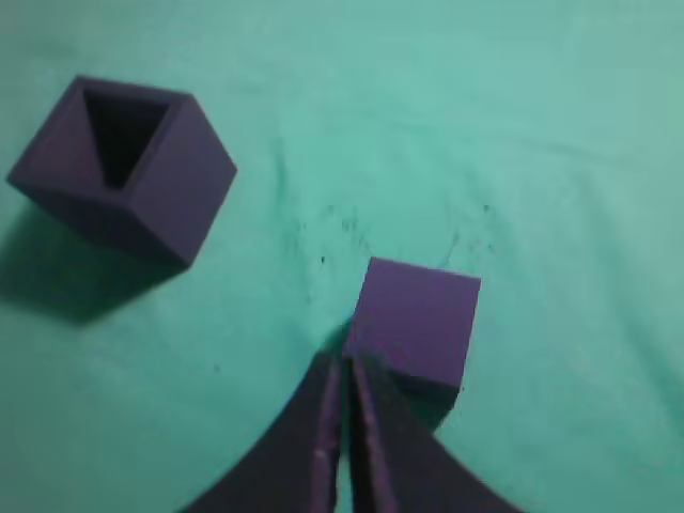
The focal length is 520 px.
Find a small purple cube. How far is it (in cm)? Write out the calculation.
Location: (415, 320)
Edge pixels: (351, 329), (465, 355)
Apparent size = sqrt((465 - 351)^2 + (355 - 329)^2) = 117 px
Real size ≈ 5.2 cm
Depth = focal length * real size / apparent size = 520 * 5.2 / 117 = 23.1 cm
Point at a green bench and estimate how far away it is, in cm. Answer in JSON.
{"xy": [556, 128], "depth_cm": 34.6}
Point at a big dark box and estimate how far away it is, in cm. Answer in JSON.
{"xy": [123, 166], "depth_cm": 34.7}
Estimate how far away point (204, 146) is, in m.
0.311
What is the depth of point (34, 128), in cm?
41.2
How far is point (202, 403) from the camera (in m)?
0.293
